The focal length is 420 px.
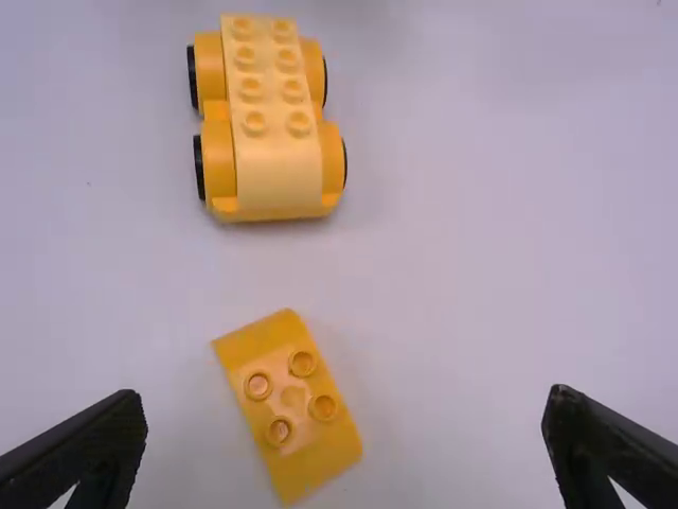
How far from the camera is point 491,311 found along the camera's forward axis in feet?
0.615

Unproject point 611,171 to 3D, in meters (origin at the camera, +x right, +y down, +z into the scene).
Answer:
(0.160, -0.052, 0.243)

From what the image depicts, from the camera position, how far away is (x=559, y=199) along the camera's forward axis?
22.4 cm

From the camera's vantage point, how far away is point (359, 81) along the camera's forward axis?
224 millimetres

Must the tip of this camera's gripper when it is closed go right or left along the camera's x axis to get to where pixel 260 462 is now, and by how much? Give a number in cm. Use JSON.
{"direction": "left", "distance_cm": 2.9}

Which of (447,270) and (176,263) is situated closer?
(176,263)

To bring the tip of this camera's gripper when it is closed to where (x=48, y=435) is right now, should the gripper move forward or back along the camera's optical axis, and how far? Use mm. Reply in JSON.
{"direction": "back", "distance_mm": 24}

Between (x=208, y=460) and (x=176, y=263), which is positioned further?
(x=176, y=263)

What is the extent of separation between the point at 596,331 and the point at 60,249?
23.5cm

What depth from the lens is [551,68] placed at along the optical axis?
26.8cm

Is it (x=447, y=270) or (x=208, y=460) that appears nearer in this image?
(x=208, y=460)

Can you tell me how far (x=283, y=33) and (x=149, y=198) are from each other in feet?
0.289

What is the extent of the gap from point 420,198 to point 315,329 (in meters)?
0.084

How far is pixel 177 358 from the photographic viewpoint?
15.1 cm

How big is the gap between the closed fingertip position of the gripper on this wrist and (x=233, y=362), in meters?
0.054

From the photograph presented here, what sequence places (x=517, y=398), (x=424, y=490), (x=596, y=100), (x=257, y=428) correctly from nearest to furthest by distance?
(x=257, y=428) < (x=424, y=490) < (x=517, y=398) < (x=596, y=100)

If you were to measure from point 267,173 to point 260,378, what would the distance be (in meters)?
0.072

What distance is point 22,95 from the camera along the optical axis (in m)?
0.177

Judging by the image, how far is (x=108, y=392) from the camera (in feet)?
0.465

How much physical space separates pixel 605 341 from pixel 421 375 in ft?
0.319

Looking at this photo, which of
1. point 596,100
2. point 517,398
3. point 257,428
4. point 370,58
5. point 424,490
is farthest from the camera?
point 596,100

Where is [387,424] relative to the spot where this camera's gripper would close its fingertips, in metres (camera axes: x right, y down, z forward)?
(0.017, 0.028, 0.064)

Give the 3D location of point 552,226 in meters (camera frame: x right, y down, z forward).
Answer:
(0.111, -0.017, 0.215)

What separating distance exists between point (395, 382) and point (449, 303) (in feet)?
0.143

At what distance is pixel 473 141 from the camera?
22.6 centimetres

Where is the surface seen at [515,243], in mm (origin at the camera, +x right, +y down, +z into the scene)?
(87, -8, 206)

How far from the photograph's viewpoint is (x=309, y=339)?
0.469 feet
